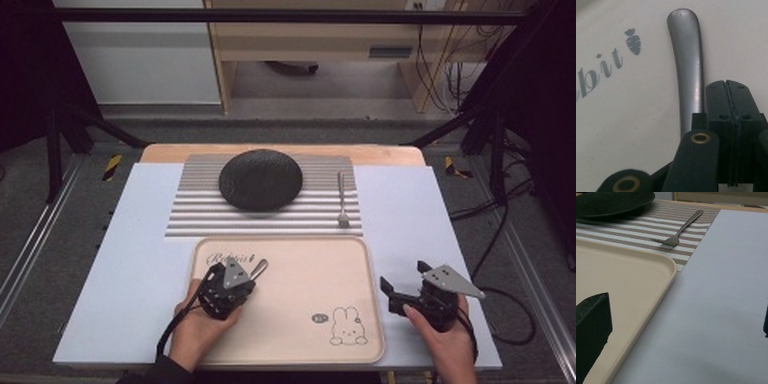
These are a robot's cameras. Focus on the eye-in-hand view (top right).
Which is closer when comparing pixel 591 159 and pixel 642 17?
pixel 591 159

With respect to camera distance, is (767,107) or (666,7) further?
(666,7)

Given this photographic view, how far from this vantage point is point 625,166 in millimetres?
111

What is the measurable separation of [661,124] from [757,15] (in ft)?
0.275

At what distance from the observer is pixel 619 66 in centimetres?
13.5

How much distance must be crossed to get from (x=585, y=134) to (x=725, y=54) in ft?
0.271

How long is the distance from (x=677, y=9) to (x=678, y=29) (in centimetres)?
1.7

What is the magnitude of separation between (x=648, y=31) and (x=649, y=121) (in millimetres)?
56

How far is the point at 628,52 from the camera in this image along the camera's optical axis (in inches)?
5.43

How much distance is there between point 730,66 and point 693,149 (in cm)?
6.9

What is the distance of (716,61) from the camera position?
124 millimetres

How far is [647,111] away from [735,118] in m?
0.055

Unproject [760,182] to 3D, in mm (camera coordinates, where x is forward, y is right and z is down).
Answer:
(70, 27, 27)

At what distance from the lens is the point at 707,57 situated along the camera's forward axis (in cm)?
12.6

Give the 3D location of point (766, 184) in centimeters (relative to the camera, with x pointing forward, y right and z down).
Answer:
(6.5, 2.7, 2.5)

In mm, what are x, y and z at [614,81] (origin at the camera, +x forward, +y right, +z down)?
(132, -31, -8)

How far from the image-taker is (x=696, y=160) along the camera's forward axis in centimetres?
6.1

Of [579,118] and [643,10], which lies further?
[643,10]

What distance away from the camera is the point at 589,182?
11.2cm

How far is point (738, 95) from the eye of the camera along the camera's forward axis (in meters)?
0.087

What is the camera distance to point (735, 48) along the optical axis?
12.5cm
